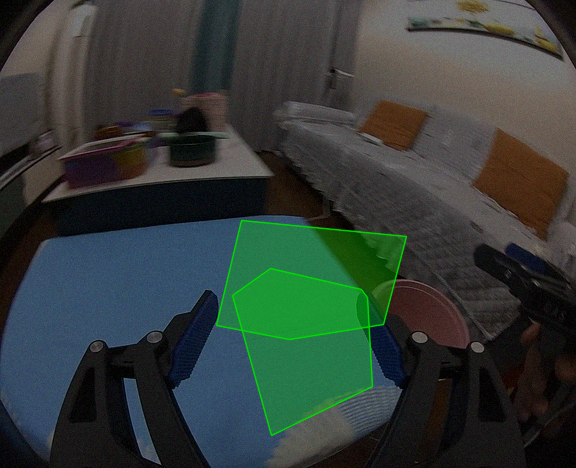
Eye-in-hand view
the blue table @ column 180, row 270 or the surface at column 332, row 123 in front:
the blue table @ column 180, row 270
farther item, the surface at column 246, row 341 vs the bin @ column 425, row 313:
the bin @ column 425, row 313
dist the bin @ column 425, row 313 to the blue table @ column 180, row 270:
53.5 cm
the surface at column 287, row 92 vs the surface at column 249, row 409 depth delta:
180.0 cm
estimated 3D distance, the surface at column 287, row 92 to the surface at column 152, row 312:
236.0 cm
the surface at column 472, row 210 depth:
52.9 cm
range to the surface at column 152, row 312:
26.1 cm
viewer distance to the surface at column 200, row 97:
76.4 cm
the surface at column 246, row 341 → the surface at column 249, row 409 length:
9.3 cm
